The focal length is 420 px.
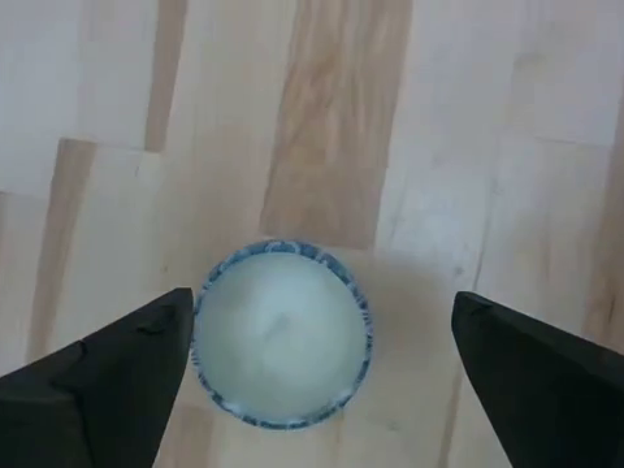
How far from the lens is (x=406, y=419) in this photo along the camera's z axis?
0.563 ft

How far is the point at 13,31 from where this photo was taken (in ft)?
0.550

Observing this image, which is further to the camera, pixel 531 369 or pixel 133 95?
pixel 133 95

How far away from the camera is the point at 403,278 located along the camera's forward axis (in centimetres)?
17.2

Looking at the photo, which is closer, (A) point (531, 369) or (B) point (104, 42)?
(A) point (531, 369)

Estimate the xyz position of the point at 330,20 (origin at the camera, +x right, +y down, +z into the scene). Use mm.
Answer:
(7, -87, 172)

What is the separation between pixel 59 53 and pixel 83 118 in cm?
2.9

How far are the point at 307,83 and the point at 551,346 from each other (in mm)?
132

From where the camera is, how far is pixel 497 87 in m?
0.173

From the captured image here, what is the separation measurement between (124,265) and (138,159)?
44 mm

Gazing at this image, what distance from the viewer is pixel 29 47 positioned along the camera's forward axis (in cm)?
16.8

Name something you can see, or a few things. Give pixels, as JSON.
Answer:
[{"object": "blue-patterned tealight tin", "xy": [281, 330]}]

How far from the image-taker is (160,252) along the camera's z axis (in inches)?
6.66

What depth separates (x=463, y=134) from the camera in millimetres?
173

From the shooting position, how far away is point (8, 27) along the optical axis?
0.168m

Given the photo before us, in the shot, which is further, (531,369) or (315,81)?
(315,81)

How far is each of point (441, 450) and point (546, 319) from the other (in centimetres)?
6.8

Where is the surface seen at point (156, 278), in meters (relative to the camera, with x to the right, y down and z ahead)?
(-0.064, 0.018, 0.169)
